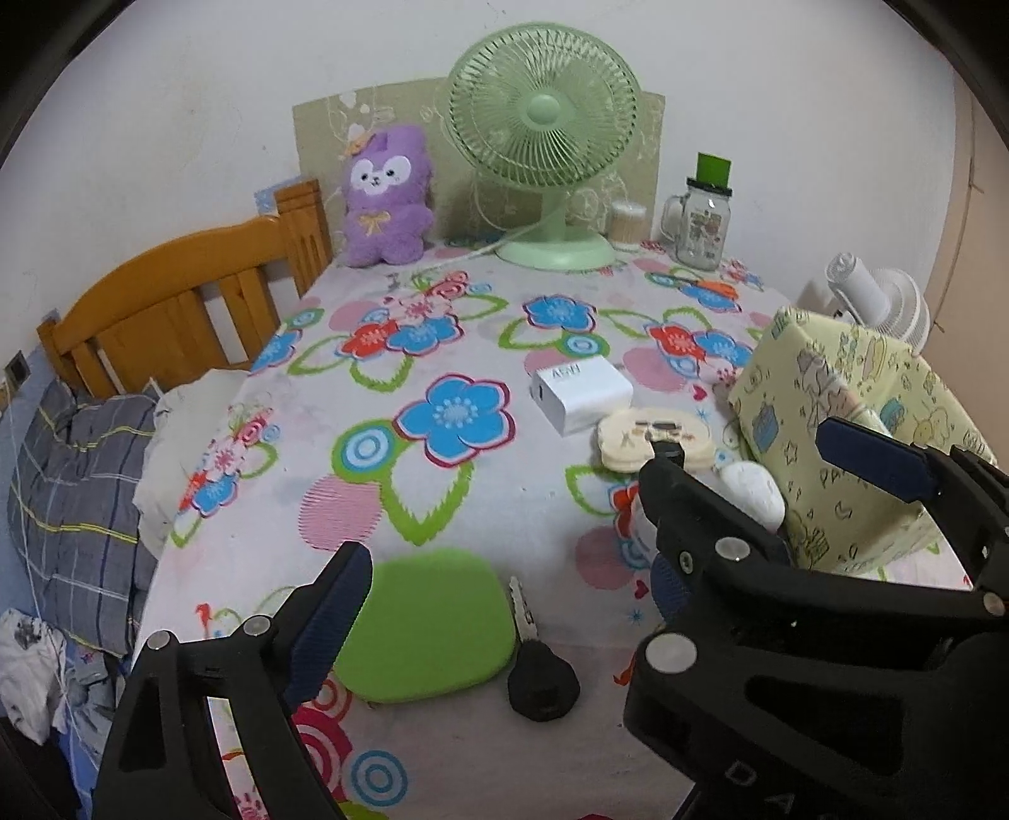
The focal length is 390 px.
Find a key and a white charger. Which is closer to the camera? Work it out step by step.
Key: at (544, 687), depth ~ 14.4 cm
White charger: at (576, 394), depth ~ 24.8 cm
Depths: 14.4 < 24.8
Closer to the camera: key
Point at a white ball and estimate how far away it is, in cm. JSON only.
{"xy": [751, 488], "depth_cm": 19.9}
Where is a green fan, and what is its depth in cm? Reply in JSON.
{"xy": [523, 137], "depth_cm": 31.4}
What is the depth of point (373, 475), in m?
0.24
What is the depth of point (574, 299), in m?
0.40
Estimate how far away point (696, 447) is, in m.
0.20
